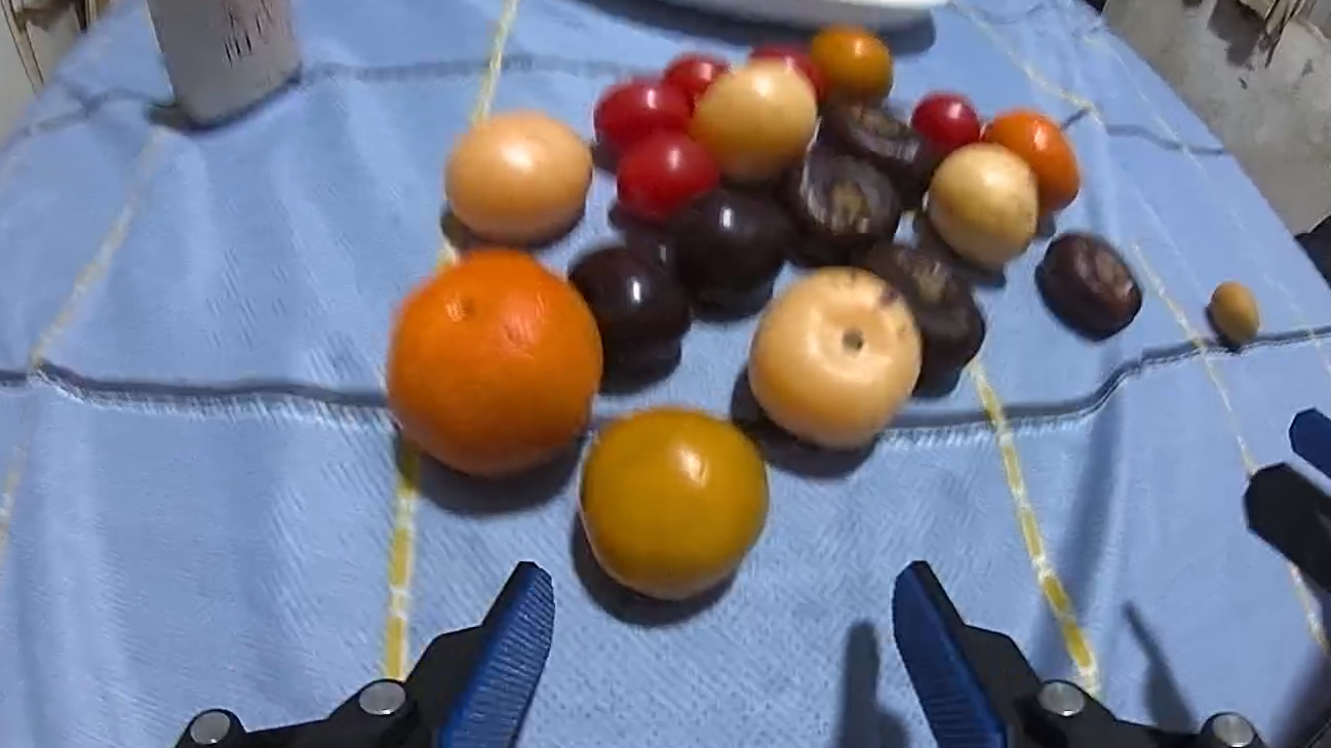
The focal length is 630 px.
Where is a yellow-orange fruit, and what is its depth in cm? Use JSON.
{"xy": [673, 500], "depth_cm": 10.4}
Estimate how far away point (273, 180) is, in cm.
16.9
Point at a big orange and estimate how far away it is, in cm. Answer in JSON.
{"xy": [493, 361], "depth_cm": 10.5}
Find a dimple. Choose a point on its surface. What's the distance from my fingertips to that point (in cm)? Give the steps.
Where the fingertips would meet: pixel (720, 581), depth ≈ 13.1 cm
Dimple: pixel (834, 355), depth ≈ 13.0 cm
Forward = object depth - fingertip depth = 13.0 - 13.1 = -0.1 cm
Right of the fingertips ≈ 2.4 cm
Down from the fingertips ≈ -4.8 cm
Straight-line distance = √(forward² + right² + down²) = √((-0.1)² + 2.4² + (-4.8)²) = 5.4 cm
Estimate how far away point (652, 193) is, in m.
0.164
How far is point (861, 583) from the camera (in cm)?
13.7
